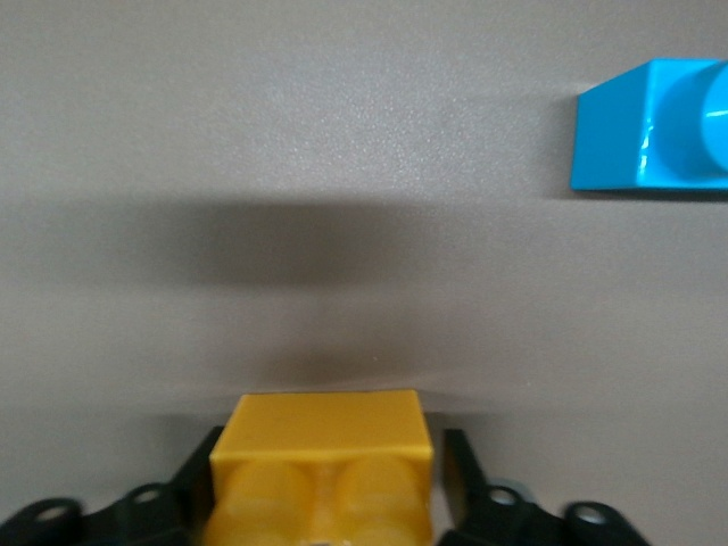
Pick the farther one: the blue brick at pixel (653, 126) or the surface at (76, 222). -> surface at (76, 222)
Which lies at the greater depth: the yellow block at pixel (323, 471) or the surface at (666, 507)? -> surface at (666, 507)
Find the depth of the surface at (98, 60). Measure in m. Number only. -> 0.129
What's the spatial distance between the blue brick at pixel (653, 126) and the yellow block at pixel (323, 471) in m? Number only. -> 0.122
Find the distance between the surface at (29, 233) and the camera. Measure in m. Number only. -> 0.138
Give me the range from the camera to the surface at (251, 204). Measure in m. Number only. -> 0.139
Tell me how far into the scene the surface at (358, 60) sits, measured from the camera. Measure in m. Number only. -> 0.132
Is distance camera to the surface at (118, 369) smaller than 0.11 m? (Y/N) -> N
